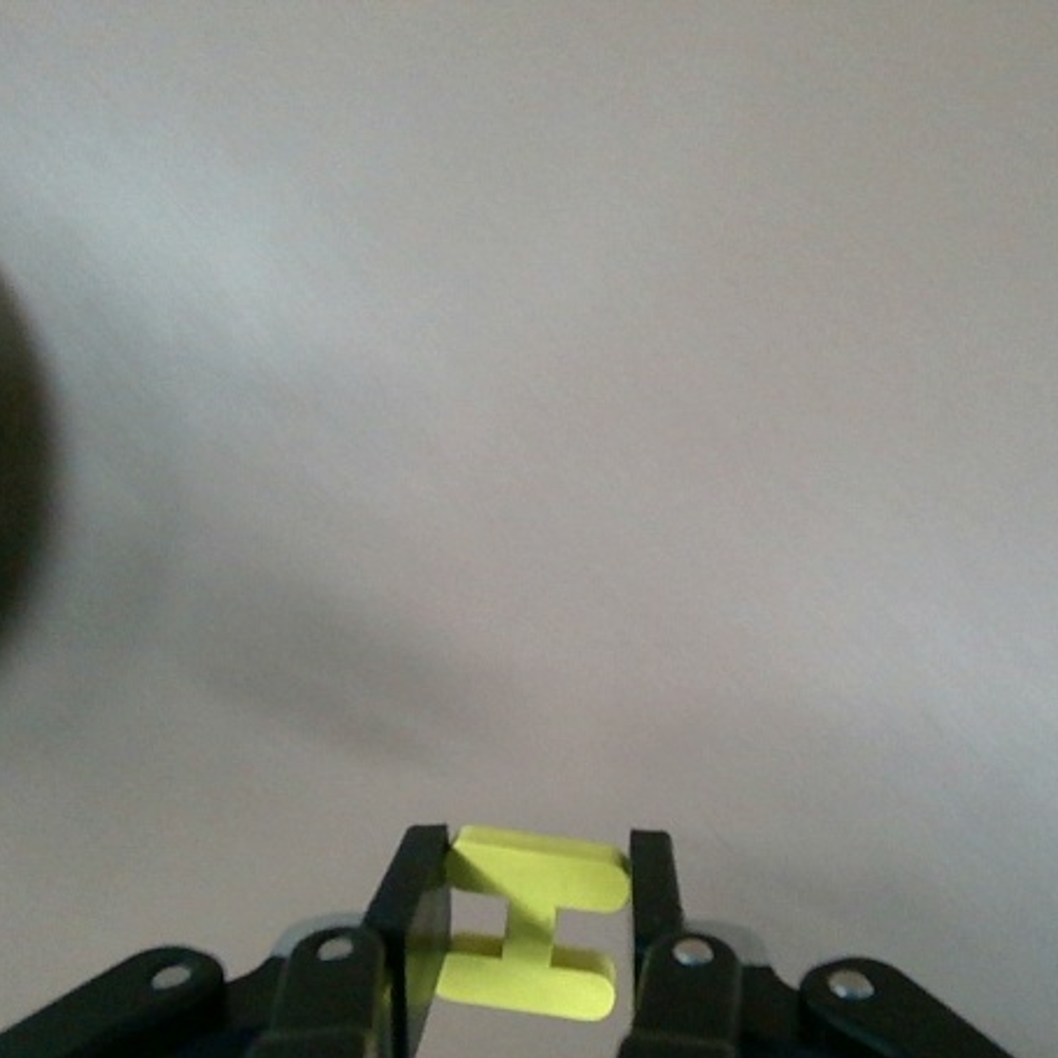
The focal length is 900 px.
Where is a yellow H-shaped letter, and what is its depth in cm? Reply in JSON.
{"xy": [517, 970], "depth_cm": 15.5}
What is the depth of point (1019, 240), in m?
0.26
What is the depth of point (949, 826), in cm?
26.6
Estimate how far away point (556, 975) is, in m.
0.16
